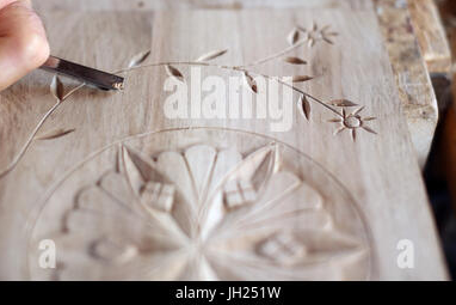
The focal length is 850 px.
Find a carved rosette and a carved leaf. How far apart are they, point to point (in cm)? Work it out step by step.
Carved rosette: pixel (208, 219), depth ~ 30.9 cm
Carved leaf: pixel (55, 134), depth ~ 32.6 cm
Gap across the image ~ 6.6 cm
Depth gap = 32.6 - 30.9 = 1.7 cm
Distance = sqrt(gap across the image**2 + depth gap**2) = sqrt(6.6**2 + 1.7**2) = 6.8 cm
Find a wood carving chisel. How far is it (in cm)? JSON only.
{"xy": [84, 74], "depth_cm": 33.9}
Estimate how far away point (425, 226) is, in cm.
30.4
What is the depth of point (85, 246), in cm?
30.1
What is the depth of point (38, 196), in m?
0.310
